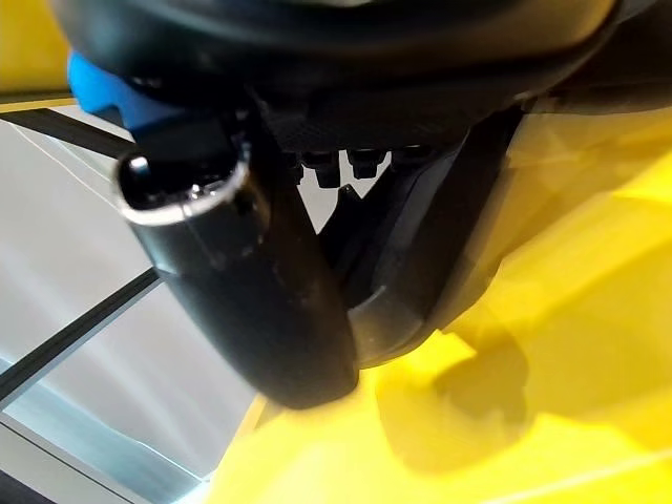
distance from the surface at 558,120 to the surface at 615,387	99 millimeters
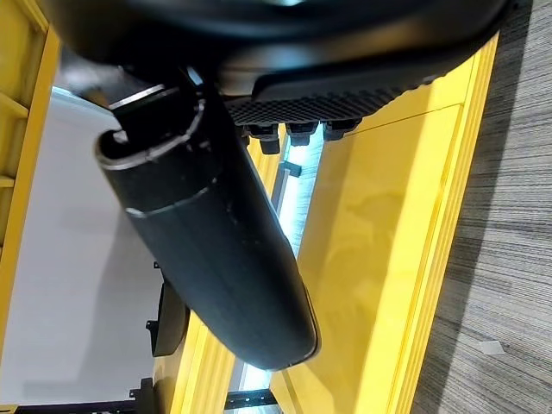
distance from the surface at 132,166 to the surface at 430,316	511 millimeters
